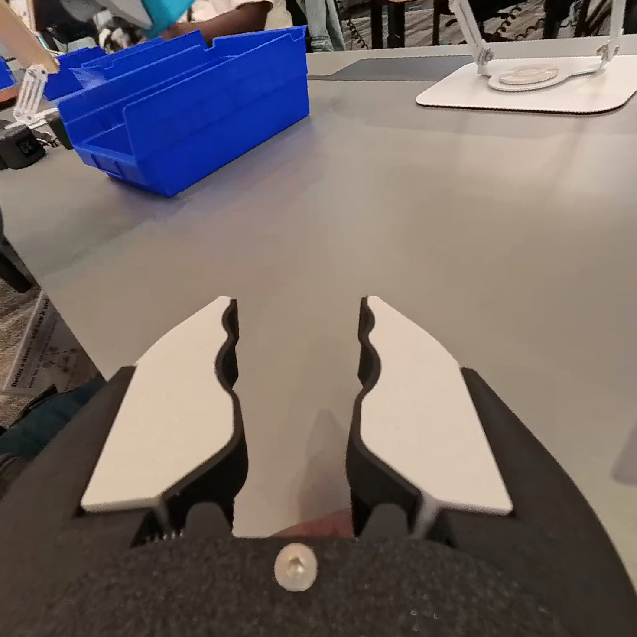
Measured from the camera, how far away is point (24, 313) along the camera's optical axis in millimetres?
1604

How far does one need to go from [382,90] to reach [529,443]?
0.610 meters

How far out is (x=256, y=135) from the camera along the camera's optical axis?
0.479 meters

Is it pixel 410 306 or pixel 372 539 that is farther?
pixel 410 306

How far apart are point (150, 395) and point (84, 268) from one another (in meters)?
0.335

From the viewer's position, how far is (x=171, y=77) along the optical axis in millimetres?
549

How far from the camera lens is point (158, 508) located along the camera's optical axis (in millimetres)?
59

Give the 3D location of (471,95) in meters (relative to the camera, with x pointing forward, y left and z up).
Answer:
(0.456, -0.189, 0.276)

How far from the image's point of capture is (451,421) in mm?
77

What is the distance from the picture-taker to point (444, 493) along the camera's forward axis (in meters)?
0.063

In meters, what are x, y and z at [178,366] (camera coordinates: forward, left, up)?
(0.089, 0.037, -0.013)

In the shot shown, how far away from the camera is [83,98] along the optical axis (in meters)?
0.474

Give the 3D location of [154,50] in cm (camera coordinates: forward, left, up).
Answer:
(84.0, 39.9, 64.3)

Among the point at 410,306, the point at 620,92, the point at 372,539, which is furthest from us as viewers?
the point at 620,92

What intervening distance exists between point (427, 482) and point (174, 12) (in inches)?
14.39

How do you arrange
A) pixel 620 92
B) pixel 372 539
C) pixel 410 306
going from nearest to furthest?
pixel 372 539 → pixel 410 306 → pixel 620 92

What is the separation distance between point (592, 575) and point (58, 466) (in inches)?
3.60

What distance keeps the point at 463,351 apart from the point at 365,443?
0.146 meters

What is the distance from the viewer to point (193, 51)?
560 mm

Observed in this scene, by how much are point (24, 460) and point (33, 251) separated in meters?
0.233

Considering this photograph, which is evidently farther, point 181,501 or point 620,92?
point 620,92

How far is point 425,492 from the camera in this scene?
6.3 cm

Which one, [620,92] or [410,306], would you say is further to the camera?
[620,92]
